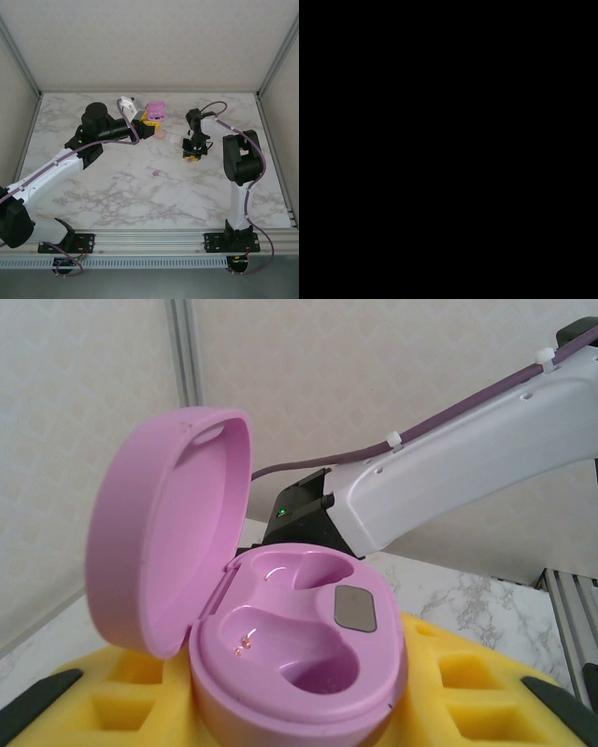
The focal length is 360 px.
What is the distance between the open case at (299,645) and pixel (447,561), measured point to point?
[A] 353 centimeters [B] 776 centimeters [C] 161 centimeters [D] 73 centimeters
[D] 73 centimeters
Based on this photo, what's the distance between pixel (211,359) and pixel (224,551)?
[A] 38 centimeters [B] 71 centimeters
[B] 71 centimeters
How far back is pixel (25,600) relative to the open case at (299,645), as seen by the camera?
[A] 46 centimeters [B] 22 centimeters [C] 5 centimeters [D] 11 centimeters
[A] 46 centimeters
